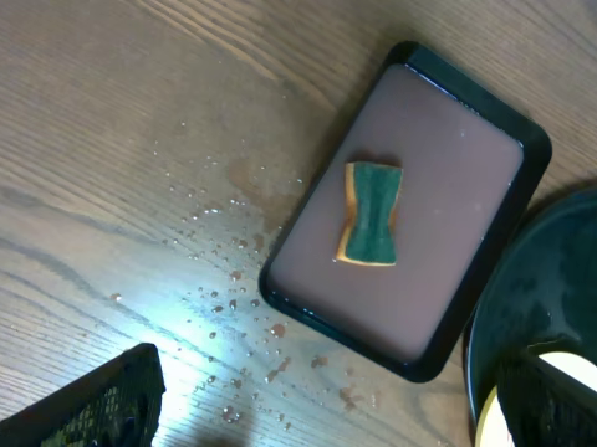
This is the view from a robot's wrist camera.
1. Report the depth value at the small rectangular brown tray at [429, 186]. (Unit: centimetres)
about 39.4 cm
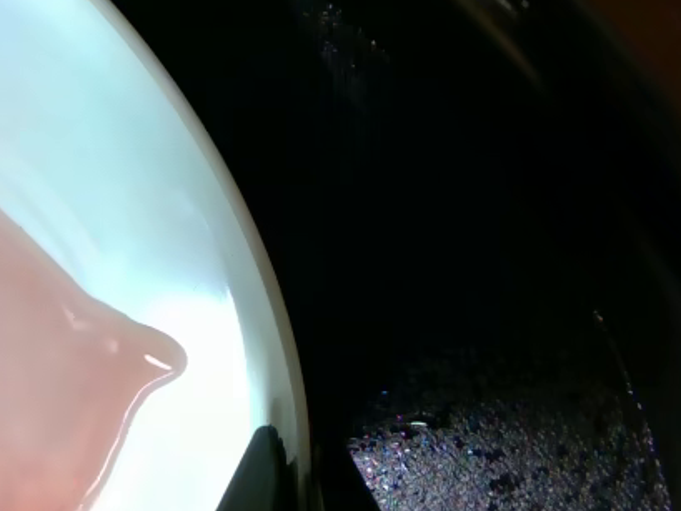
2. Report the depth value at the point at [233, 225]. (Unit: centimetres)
about 8.2 cm
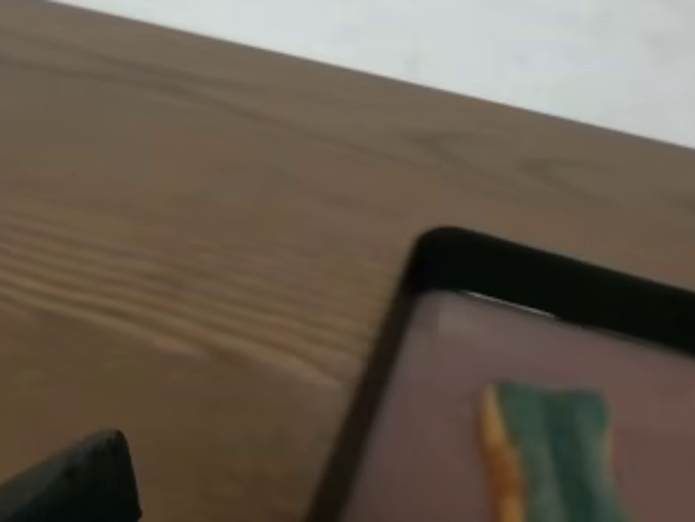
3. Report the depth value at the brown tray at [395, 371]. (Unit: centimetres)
about 33.2 cm
